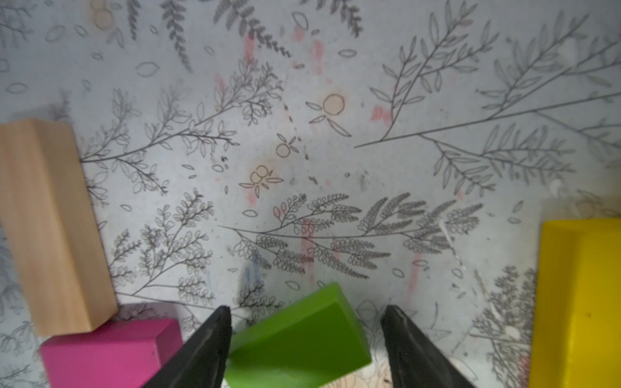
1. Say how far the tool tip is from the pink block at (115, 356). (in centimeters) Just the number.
8.8
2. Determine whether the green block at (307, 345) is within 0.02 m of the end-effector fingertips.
yes
